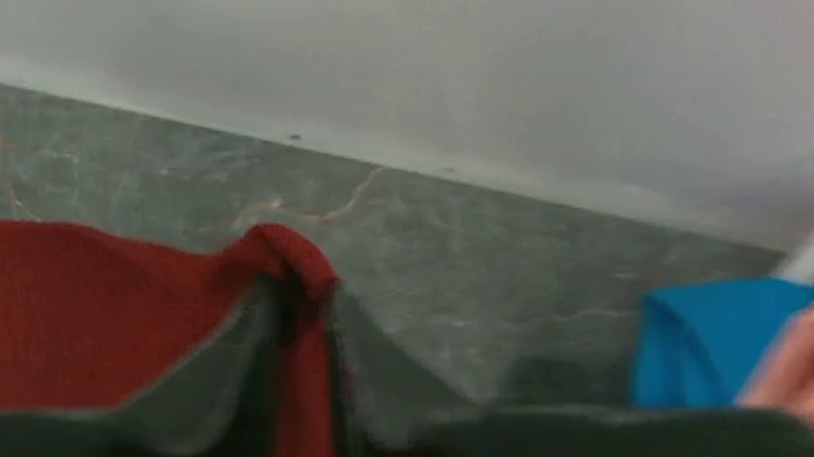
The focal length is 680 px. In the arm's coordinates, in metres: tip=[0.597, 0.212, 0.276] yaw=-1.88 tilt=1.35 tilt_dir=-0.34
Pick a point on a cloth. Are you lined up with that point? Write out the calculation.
Cloth: at (706, 334)
Where the gripper would land if lowered vertically: (240, 445)
Error right in the image ≈ 0.207 m
Error up in the image ≈ 0.036 m
Image right, in the arm's axes = (cos(yaw), sin(yaw)) = (cos(-1.88), sin(-1.88)) = (-0.304, -0.953)
Image up, in the arm's axes = (-sin(yaw), cos(yaw)) = (0.953, -0.304)
Move = error right × image right + error up × image up = 0.207 × (-0.304, -0.953) + 0.036 × (0.953, -0.304) = (-0.029, -0.208) m
Goal = tip + move = (0.597, 0.212) + (-0.029, -0.208) = (0.568, 0.004) m
Distance to move = √((-0.029)² + (-0.208)²) = 0.210 m
Lined up (within 0.02 m)? 0.210 ≥ 0.02, so no
